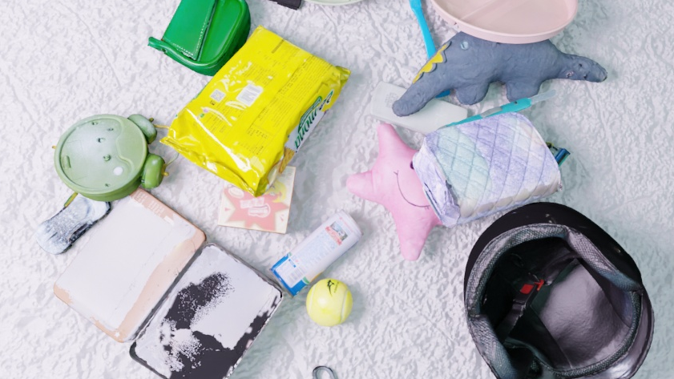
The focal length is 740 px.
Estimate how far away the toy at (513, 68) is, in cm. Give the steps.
Edges: (393, 103), (607, 74)
Actual span across the view ≈ 32.9 cm
Apparent span = √((607 - 393)² + (103 - 74)²) = 216 px
Depth = focal length · actual span / apparent span = 740 · 32.9 / 216 = 112.7 cm
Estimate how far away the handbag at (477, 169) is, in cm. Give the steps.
Edges: (422, 187), (549, 148)
Actual span across the view ≈ 18.8 cm
Apparent span = √((549 - 422)² + (187 - 148)²) = 133 px
Depth = focal length · actual span / apparent span = 740 · 18.8 / 133 = 104.6 cm
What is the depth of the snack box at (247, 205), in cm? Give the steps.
Edges: (220, 199), (292, 199)
Actual span across the view ≈ 10.0 cm
Apparent span = 292 - 220 = 72 px
Depth = focal length · actual span / apparent span = 740 · 10.0 / 72 = 102.8 cm
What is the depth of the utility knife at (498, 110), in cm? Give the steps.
Edges: (446, 127), (554, 91)
Actual span across the view ≈ 17.2 cm
Apparent span = √((554 - 446)² + (127 - 91)²) = 114 px
Depth = focal length · actual span / apparent span = 740 · 17.2 / 114 = 111.6 cm
